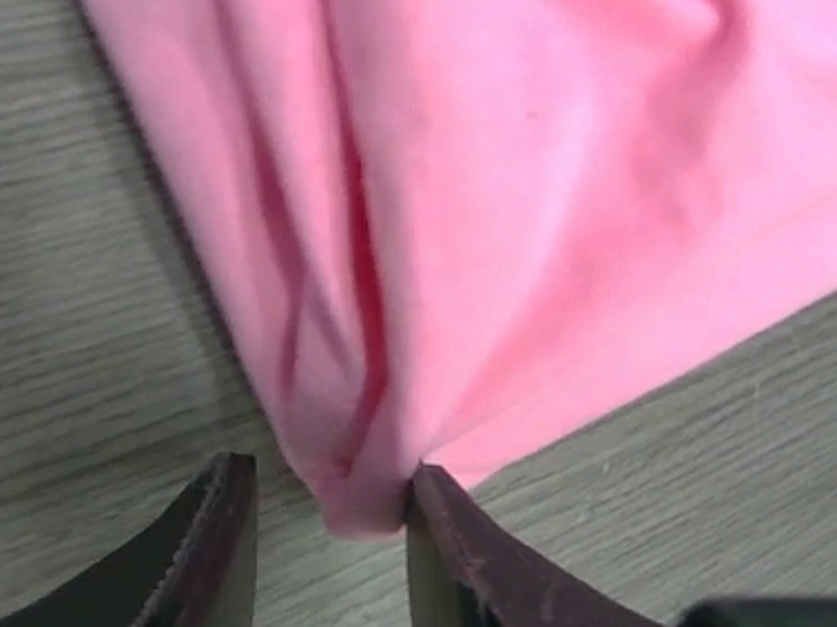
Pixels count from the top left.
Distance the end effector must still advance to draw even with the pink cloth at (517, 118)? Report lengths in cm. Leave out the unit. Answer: 3.6
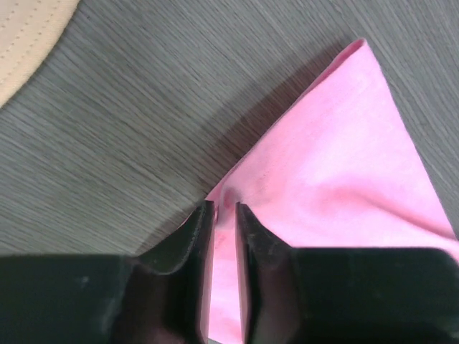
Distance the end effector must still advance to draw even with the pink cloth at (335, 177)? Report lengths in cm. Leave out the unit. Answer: 3.1
